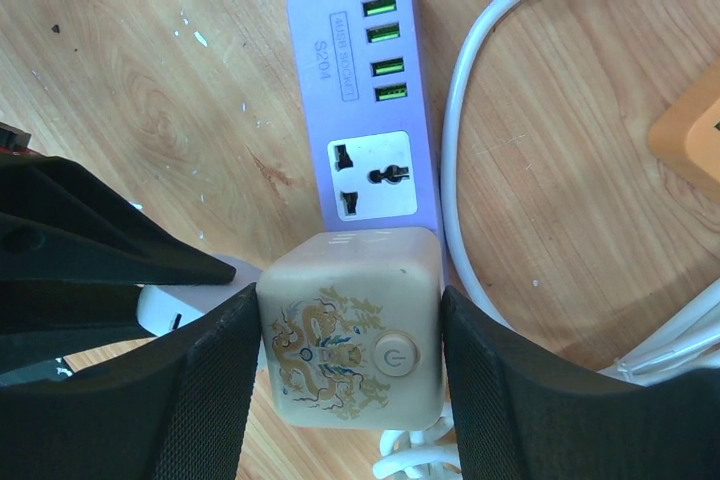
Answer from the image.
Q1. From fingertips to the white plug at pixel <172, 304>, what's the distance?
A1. about 6 centimeters

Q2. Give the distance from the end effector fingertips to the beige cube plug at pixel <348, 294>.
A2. about 2 centimeters

